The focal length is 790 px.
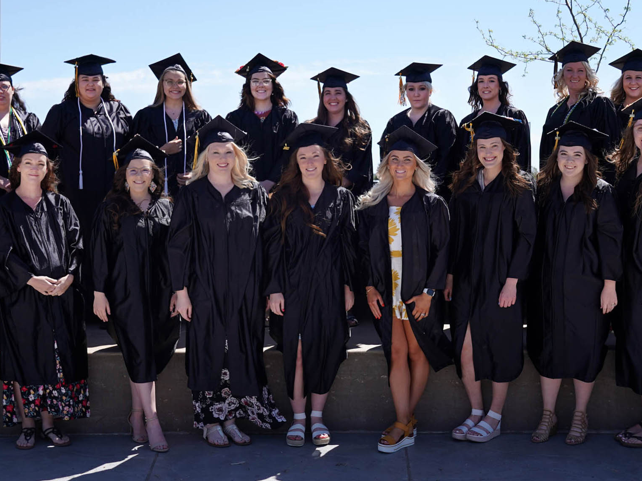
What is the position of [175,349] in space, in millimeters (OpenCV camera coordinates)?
(-981, 736, 5371)

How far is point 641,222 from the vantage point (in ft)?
15.1

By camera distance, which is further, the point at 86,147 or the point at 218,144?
the point at 86,147

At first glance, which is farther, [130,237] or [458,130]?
[458,130]

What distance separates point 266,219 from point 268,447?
1.39m

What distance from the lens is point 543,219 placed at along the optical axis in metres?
4.82

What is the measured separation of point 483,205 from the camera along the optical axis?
15.8ft

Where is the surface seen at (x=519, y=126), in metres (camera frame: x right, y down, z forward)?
(1.45, -0.84, 5.71)

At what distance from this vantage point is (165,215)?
4996 mm

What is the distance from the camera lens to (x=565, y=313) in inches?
186

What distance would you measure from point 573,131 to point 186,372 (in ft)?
9.23

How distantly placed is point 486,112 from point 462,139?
97cm

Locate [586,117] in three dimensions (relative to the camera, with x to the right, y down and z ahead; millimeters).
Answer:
(1884, -874, 5542)

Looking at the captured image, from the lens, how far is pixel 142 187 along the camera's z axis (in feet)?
15.9

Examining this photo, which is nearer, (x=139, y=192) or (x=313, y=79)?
(x=139, y=192)

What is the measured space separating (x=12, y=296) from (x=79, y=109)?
1715 millimetres

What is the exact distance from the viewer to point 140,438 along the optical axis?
16.3 feet

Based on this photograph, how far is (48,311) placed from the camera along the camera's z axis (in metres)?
4.79

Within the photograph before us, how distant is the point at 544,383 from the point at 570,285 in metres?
0.67

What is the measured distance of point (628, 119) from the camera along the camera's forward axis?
552cm

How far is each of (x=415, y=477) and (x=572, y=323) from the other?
4.31 feet
